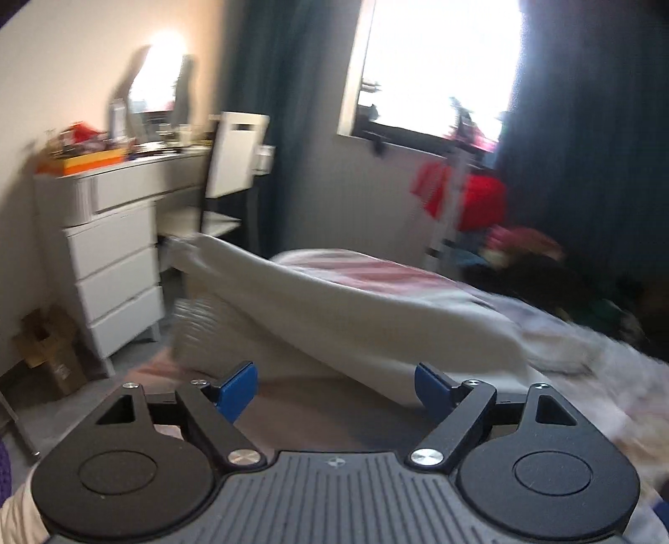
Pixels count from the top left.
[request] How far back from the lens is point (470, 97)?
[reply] Around 137.2 cm
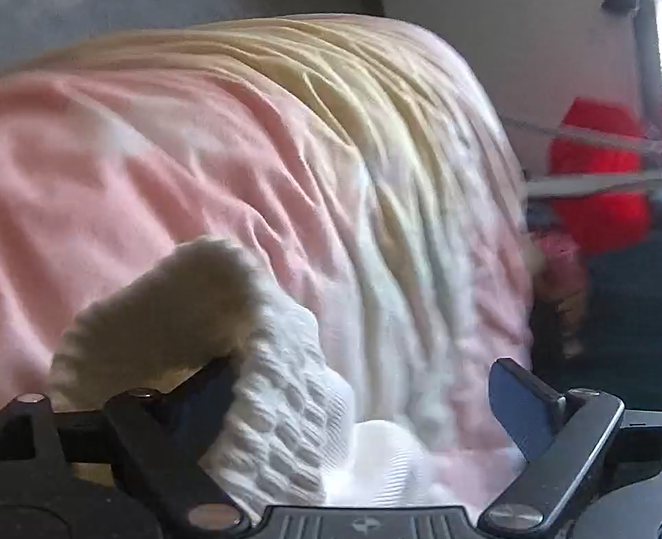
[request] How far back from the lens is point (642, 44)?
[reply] Around 122.2 cm
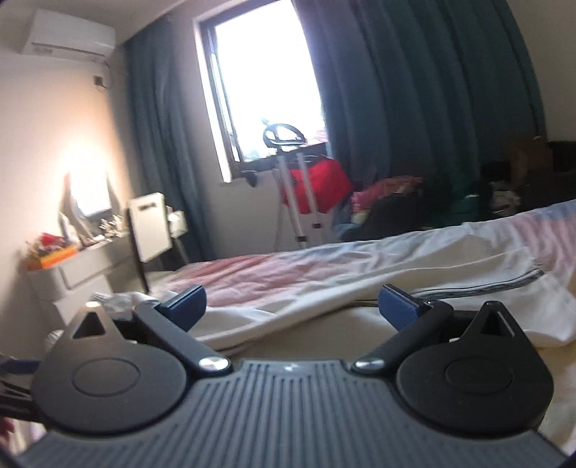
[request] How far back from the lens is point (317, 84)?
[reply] Around 150.3 cm
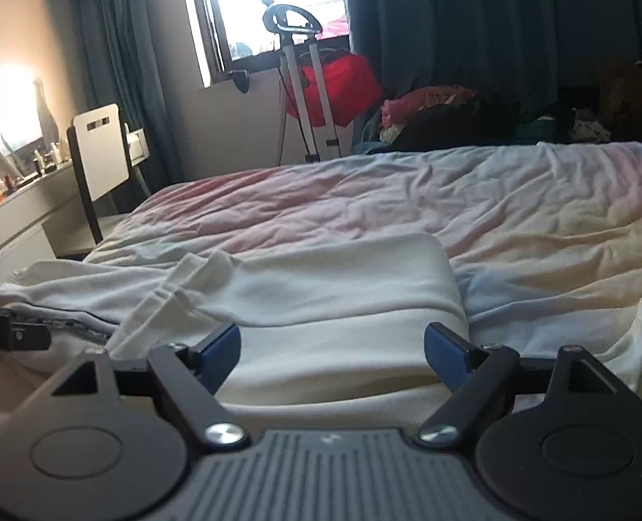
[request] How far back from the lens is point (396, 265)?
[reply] Around 34.3 cm
